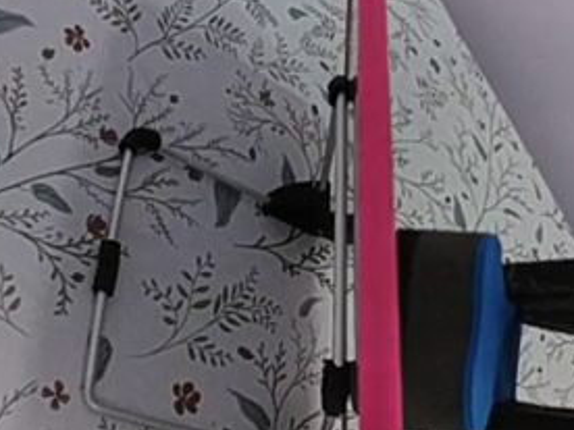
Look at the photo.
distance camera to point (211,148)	41.6 cm
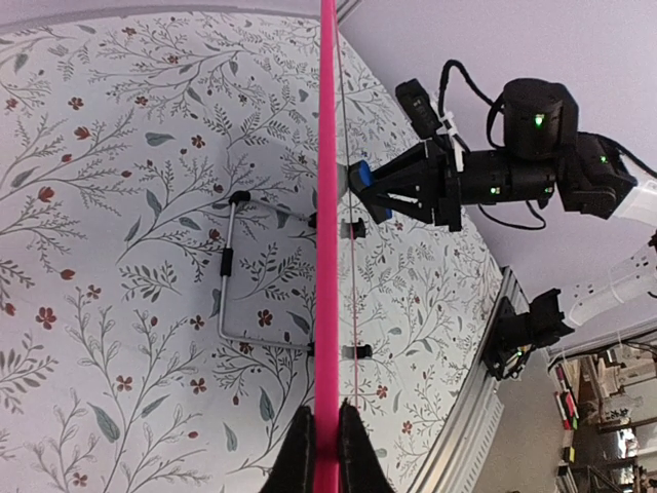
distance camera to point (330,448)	8.0 cm
